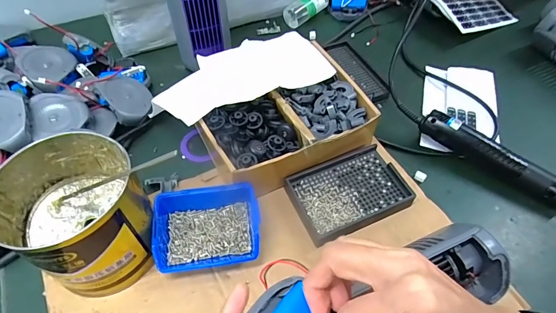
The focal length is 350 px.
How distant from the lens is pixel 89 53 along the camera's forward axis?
53.9cm

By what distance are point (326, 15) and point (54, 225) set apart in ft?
1.929

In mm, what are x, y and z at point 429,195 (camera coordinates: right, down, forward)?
(199, 51, 463)

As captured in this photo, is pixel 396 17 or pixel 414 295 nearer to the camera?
pixel 414 295

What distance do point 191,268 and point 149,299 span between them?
5.2cm

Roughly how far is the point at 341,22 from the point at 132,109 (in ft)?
1.381

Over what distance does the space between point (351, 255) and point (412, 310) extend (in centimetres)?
4.4

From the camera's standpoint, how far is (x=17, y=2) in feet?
2.442

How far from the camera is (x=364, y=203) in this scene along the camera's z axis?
428 millimetres

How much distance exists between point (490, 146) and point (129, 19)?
569mm

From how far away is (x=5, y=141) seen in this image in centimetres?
42.6

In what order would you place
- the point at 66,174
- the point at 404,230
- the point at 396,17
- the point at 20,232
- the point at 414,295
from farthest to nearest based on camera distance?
1. the point at 396,17
2. the point at 404,230
3. the point at 66,174
4. the point at 20,232
5. the point at 414,295

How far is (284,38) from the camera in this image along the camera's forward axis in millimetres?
529

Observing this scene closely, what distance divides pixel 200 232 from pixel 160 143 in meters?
0.162

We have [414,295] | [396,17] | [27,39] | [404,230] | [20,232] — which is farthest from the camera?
[396,17]

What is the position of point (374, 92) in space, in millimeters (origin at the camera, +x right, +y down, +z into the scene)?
(150, -99, 550)

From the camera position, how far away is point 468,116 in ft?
1.756

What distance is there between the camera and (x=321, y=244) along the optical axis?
1.301 ft

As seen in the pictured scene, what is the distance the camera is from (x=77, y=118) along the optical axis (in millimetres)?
465

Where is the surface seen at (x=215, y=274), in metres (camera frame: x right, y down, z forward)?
(-0.068, 0.129, 0.385)

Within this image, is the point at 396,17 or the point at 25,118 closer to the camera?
the point at 25,118

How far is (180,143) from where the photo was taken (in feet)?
1.621

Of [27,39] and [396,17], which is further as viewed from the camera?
[396,17]
